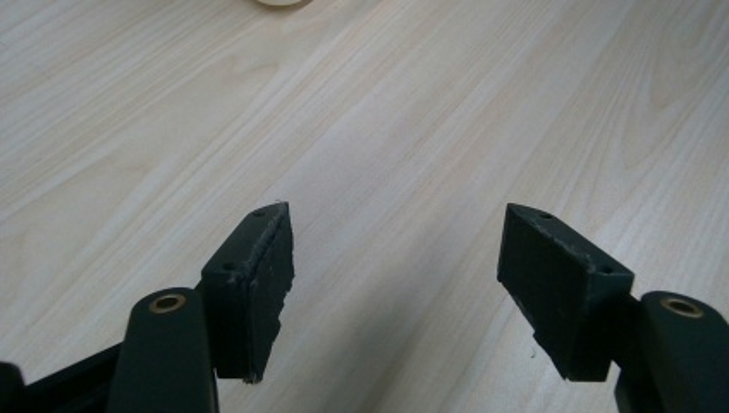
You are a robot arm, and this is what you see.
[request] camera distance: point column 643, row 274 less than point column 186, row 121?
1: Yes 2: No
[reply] 1: Yes
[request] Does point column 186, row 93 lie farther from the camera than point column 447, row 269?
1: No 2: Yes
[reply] 2: Yes
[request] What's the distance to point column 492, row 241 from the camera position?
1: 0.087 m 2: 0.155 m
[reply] 2: 0.155 m
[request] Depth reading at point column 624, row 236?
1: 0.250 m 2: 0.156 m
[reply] 2: 0.156 m
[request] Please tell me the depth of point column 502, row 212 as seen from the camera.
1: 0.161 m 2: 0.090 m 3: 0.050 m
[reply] 1: 0.161 m
